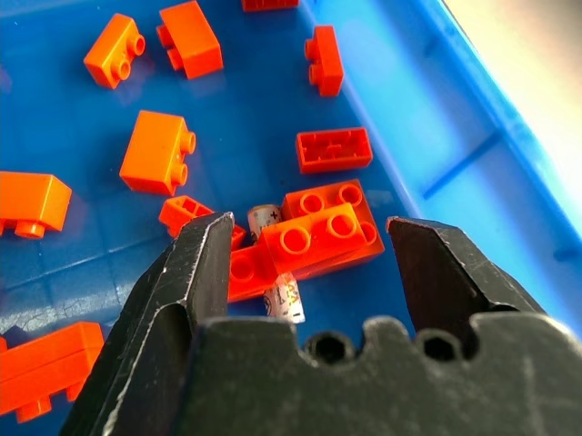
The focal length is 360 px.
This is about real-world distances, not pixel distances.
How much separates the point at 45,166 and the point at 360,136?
0.140m

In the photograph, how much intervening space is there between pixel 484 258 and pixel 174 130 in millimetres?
126

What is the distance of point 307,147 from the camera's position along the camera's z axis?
0.523 ft

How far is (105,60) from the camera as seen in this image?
16.0 cm

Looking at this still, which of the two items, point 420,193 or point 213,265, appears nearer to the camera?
point 213,265

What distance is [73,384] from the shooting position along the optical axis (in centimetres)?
11.5

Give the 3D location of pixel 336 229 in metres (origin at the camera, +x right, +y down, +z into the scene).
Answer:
(0.017, 0.004, 0.123)

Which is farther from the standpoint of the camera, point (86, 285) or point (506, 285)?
point (86, 285)

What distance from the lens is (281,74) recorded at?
0.601 ft

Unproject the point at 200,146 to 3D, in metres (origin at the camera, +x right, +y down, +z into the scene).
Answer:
(-0.040, -0.033, 0.166)

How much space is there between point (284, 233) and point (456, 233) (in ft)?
0.182

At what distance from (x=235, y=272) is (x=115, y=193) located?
0.069 m

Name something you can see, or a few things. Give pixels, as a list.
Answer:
- grey-white battery (265, 219)

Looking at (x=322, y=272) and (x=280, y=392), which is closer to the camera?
(x=280, y=392)

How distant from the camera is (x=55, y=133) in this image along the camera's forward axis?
6.43 inches

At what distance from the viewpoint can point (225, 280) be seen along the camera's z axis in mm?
104

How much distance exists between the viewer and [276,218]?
0.145 m

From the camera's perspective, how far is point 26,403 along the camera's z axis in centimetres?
11.1
